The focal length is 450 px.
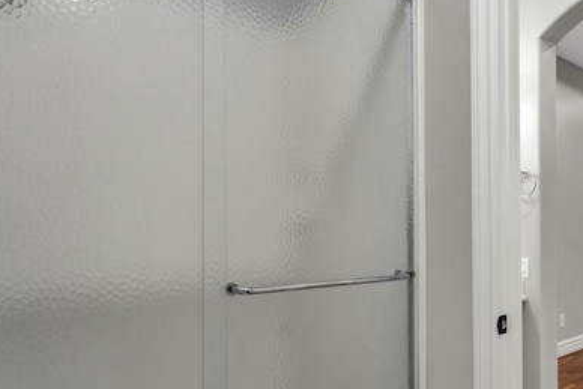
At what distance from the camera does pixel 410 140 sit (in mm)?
1493

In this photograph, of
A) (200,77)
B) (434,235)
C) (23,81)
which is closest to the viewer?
(23,81)

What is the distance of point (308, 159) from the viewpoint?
1.31m

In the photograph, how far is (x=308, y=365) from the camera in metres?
1.25

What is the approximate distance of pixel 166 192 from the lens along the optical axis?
1103mm

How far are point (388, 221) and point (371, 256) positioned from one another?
5.2 inches

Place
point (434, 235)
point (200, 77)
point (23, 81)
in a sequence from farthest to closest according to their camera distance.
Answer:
point (434, 235)
point (200, 77)
point (23, 81)

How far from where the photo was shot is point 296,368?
4.03ft

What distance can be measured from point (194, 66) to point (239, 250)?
1.53ft

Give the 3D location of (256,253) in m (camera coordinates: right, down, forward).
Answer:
(-0.09, 0.16, 1.20)

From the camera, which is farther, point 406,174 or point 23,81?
point 406,174

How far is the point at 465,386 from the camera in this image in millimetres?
1249

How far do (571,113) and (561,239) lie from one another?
1.22 meters

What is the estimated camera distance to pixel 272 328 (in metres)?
1.21

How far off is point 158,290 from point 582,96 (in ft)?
14.5

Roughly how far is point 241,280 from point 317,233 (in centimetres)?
27

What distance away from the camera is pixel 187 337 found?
3.59 feet

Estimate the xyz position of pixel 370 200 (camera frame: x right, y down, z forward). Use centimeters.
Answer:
(26, 2, 141)

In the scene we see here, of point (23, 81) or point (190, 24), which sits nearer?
point (23, 81)

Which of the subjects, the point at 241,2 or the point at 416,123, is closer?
the point at 241,2

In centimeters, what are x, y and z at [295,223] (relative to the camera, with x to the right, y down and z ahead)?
(2, 8, 127)

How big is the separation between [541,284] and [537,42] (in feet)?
4.64

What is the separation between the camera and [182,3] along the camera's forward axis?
1.17 meters
